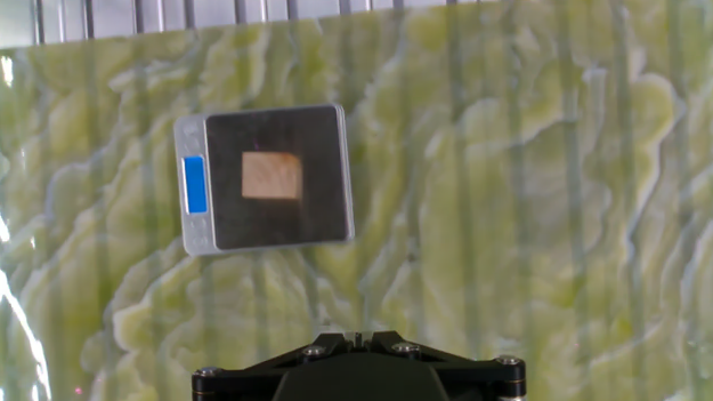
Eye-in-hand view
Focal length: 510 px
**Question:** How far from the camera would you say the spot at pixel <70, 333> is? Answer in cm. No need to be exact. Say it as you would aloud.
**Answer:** Forty centimetres.

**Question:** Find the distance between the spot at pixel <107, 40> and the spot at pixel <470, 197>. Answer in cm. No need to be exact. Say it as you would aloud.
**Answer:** Thirty centimetres.

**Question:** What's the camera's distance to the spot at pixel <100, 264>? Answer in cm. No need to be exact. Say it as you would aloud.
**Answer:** Forty centimetres.

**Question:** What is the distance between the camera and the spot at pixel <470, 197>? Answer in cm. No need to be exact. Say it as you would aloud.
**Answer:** Thirty-nine centimetres.

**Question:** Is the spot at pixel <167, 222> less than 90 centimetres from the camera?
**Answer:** Yes.

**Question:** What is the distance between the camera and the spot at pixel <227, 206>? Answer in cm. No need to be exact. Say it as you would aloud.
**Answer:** Thirty-eight centimetres.

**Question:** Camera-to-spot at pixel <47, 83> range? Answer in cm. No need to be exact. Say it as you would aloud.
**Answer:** Forty-one centimetres.

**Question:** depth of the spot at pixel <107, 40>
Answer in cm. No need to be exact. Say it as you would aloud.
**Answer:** Forty centimetres.

